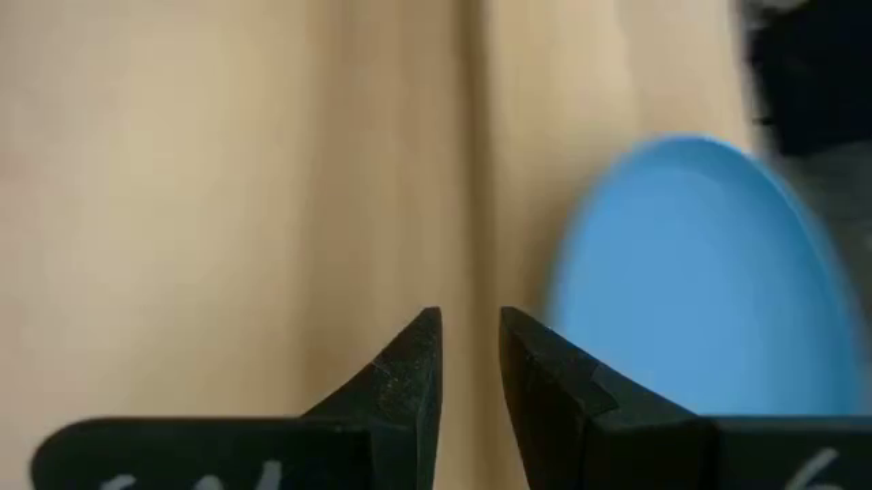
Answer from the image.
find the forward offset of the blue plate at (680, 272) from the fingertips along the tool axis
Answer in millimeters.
About 92 mm, forward only.

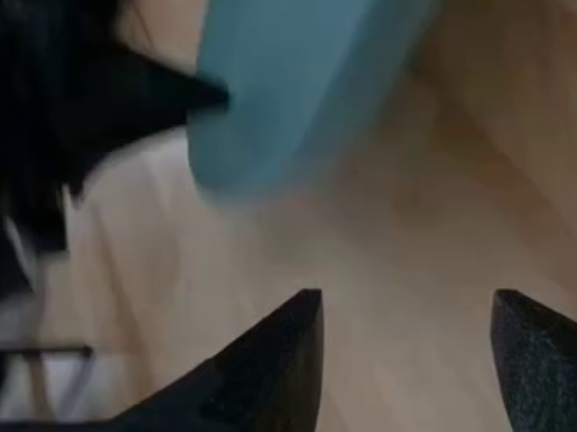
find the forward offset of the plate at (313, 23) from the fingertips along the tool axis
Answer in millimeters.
About 153 mm, forward only.

